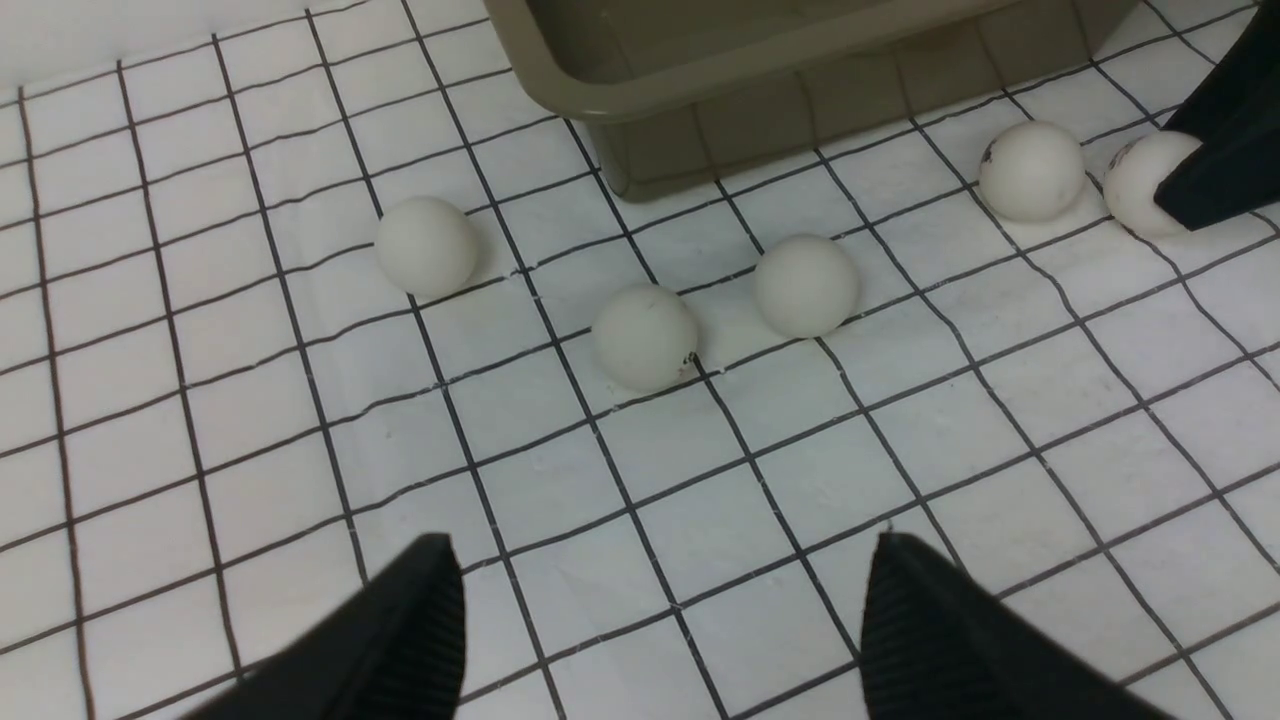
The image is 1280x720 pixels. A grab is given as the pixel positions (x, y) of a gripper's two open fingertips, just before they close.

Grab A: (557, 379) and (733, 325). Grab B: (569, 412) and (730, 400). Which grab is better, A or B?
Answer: A

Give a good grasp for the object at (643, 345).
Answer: [[567, 360], [723, 348]]

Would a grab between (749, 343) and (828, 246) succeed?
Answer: Yes

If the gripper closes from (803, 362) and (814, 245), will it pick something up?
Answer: Yes

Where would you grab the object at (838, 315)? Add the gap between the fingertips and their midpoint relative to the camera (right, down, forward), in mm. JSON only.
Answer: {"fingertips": [[725, 287], [880, 315]], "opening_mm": 62, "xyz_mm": [63, -28, 362]}

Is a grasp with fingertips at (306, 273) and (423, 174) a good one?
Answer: No

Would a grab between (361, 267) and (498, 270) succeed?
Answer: Yes

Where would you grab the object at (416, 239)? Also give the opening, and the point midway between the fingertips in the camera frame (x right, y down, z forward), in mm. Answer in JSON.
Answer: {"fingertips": [[361, 285], [502, 234]], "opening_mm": 62, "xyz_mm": [-89, -47, 379]}

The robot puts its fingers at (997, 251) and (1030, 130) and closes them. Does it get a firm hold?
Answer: Yes

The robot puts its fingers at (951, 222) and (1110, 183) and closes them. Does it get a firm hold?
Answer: No

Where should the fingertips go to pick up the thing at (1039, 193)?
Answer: [[964, 162], [1052, 241]]

